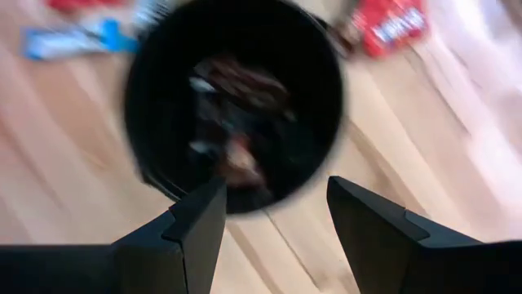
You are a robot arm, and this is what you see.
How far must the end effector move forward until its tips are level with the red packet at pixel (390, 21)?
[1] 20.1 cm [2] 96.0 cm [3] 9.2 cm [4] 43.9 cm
1
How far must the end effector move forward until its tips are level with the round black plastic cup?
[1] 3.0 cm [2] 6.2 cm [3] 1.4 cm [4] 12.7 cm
4
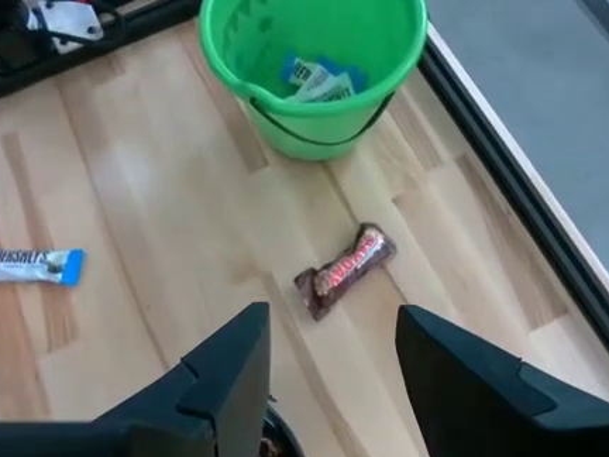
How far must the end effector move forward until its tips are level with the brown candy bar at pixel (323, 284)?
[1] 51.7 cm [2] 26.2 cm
2
